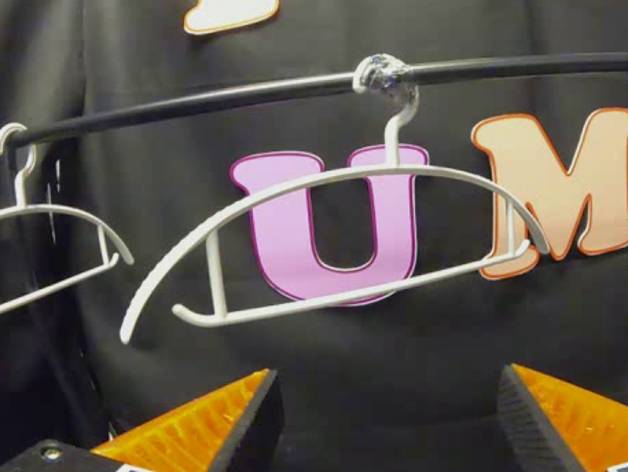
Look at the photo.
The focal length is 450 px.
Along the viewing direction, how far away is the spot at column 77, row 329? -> ~67 centimetres
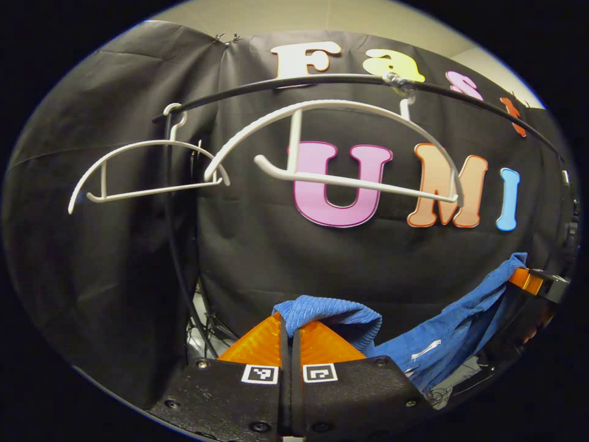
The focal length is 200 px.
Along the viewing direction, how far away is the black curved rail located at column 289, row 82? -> ~19 centimetres
